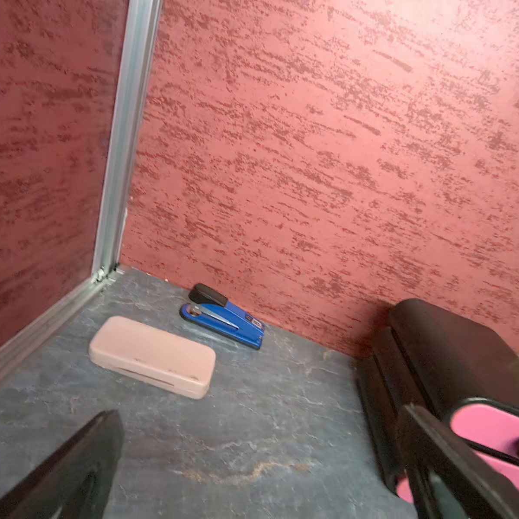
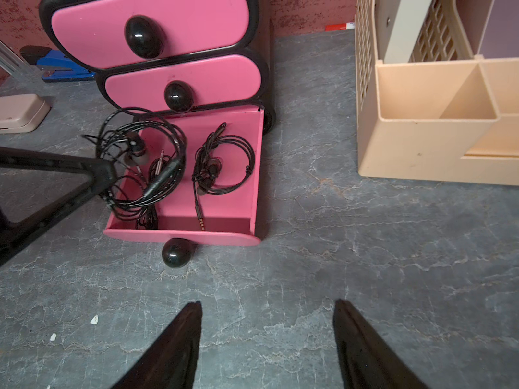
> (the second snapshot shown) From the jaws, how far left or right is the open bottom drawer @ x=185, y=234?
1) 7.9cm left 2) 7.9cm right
1)
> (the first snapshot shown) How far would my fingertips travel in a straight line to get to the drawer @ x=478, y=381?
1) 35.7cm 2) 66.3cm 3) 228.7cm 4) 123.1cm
1)
